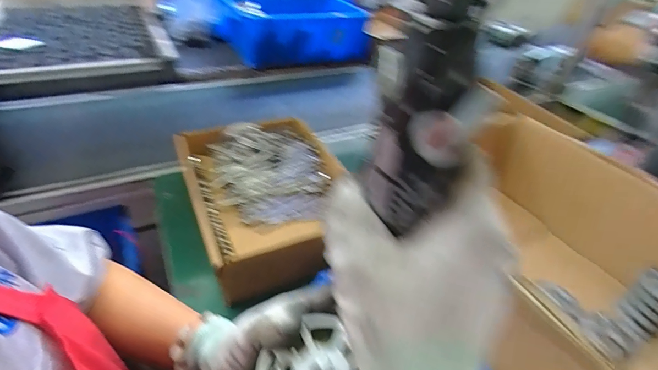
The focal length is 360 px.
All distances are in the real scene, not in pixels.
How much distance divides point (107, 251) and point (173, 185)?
0.391 m

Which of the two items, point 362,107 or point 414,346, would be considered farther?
point 362,107

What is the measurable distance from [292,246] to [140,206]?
46.6cm

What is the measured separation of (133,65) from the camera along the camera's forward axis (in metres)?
1.242

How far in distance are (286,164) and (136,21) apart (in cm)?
140.3

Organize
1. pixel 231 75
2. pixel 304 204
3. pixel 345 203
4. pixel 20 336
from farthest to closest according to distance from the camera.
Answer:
pixel 231 75
pixel 304 204
pixel 20 336
pixel 345 203

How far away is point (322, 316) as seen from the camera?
25.5 cm

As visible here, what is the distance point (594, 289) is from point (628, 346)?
125mm

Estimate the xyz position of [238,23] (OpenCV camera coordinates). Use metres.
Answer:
(-0.341, -0.606, 1.342)

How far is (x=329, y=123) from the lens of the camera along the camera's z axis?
3.561ft

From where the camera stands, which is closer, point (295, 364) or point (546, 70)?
point (295, 364)

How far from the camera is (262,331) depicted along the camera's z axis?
23.3 centimetres

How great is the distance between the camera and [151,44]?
1397mm

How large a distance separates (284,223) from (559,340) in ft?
1.386

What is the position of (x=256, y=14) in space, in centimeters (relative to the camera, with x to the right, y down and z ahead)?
(-27.4, -64.8, 135.2)

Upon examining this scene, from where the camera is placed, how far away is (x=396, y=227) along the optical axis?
151 mm

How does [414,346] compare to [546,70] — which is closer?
[414,346]

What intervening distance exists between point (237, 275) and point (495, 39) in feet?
6.461

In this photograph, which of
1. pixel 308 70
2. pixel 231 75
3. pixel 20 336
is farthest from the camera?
pixel 308 70

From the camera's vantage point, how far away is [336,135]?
0.966 metres

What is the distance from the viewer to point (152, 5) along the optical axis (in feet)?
6.064

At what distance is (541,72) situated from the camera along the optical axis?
1.470 metres

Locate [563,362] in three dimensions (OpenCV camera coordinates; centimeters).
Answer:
(27.0, 20.5, 41.2)
